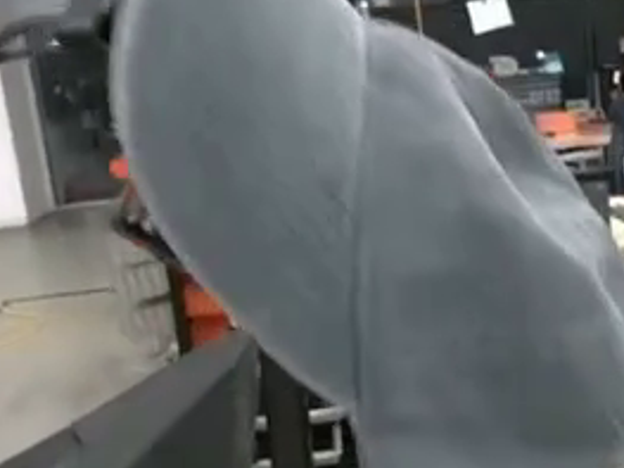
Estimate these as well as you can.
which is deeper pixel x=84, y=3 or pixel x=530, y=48 Pixel x=530, y=48.
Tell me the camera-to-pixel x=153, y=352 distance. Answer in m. ~3.39 m.
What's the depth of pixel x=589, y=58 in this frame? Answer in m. ~5.78 m.
